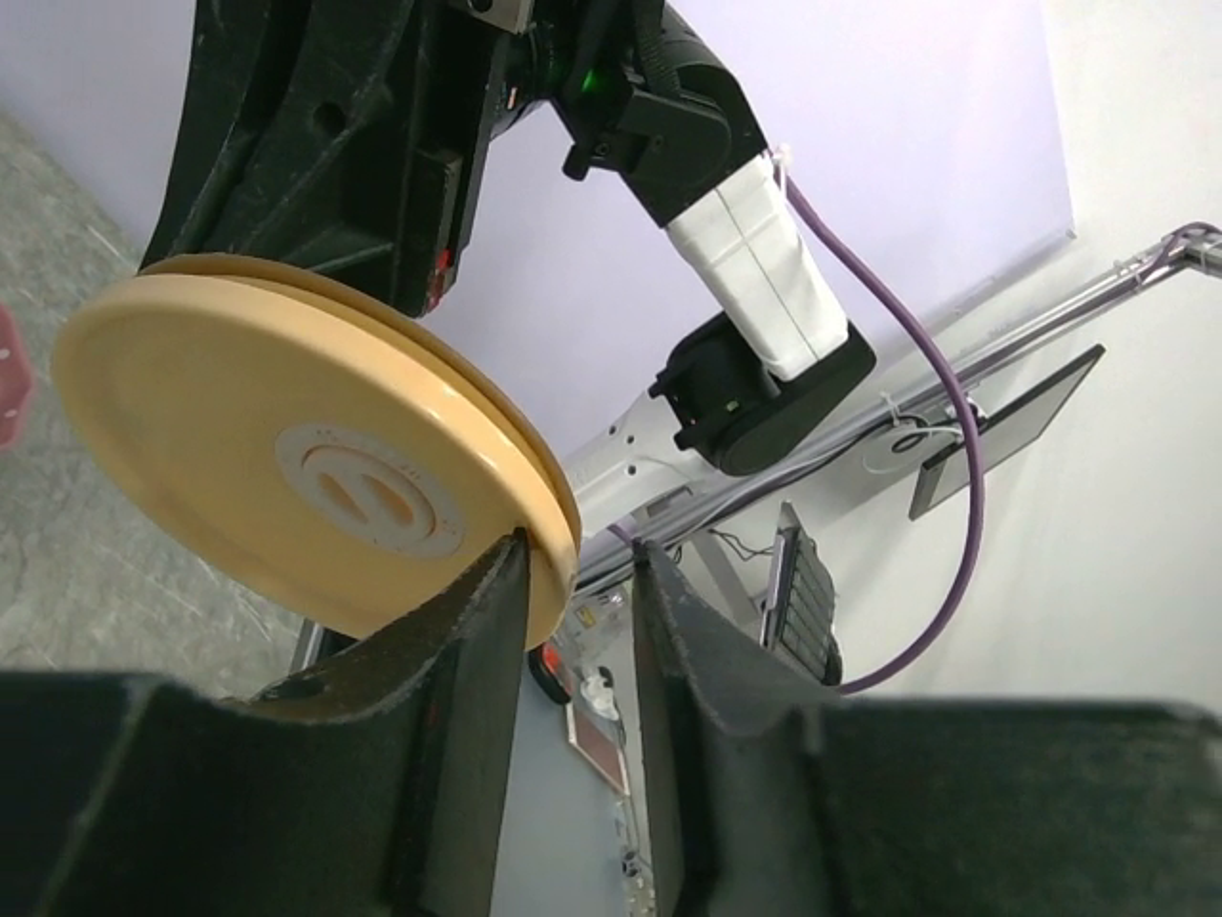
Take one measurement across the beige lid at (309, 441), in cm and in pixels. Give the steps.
Real size ≈ 9.8 cm
Edge pixels: (87, 308), (565, 595)
Size in pixels = √((565 − 87)² + (595 − 308)²) = 558 px
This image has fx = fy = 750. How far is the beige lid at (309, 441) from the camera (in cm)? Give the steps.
Distance from the camera = focal length × real size ÷ size in pixels = 750 × 9.8 ÷ 558 = 13.2 cm
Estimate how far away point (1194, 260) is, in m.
0.805
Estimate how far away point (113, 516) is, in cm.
47.6
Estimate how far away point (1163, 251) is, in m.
0.820
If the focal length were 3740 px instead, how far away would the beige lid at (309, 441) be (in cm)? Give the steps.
Distance from the camera = focal length × real size ÷ size in pixels = 3740 × 9.8 ÷ 558 = 65.7 cm
